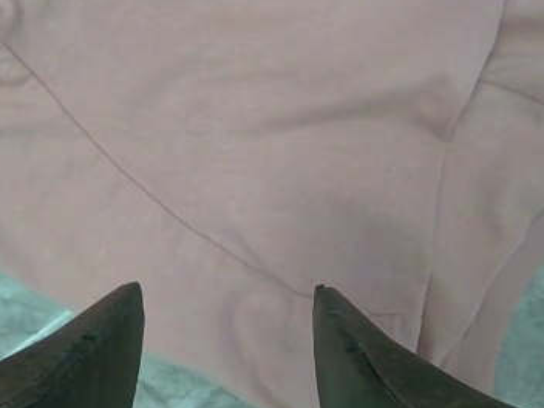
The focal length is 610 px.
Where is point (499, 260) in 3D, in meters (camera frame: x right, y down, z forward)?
(0.110, 0.028, 0.297)

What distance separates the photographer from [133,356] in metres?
0.136

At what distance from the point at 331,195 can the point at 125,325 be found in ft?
0.549

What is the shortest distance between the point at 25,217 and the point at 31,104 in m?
0.048

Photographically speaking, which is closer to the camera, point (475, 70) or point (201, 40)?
point (201, 40)

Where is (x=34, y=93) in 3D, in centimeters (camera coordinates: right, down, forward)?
(-10.0, -4.6, 25.3)

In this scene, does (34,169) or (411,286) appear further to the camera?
(411,286)

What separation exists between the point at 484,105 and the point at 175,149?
0.144 metres

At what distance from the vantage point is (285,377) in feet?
0.939

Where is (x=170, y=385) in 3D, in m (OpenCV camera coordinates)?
(-0.047, 0.084, 0.277)

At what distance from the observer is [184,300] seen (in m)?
0.274

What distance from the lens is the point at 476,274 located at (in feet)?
0.971

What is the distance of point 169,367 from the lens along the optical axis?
27.6cm

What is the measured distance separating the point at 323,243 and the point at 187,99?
89mm

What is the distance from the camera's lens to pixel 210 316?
0.277 meters

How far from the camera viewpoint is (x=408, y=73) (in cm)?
27.9

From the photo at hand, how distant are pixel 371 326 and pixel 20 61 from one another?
0.661 feet

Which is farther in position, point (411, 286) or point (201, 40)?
point (411, 286)

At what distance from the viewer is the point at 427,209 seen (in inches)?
11.36

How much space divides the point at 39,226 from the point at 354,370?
0.666ft

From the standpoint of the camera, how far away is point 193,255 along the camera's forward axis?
272mm
